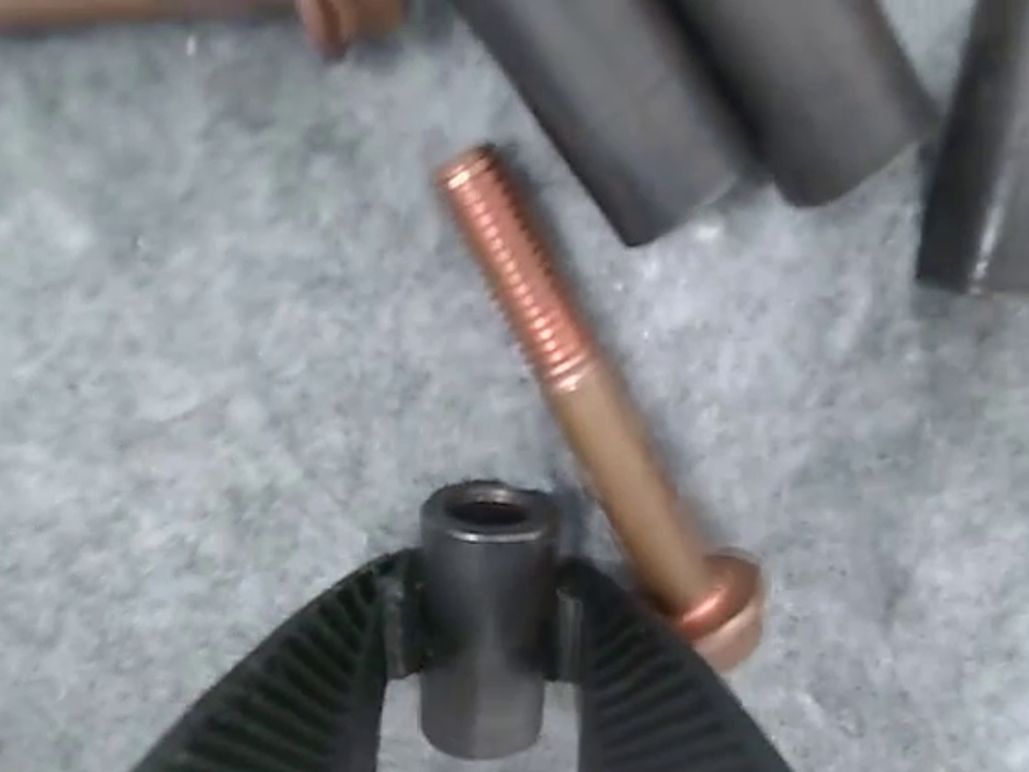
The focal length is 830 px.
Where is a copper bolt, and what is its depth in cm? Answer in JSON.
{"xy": [592, 394], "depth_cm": 10.3}
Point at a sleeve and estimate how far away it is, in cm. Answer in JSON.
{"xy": [487, 624], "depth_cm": 10.5}
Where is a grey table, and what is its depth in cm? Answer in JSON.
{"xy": [140, 331], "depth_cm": 10.5}
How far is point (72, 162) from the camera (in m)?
0.098
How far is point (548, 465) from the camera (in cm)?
11.5
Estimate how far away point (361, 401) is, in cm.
11.0
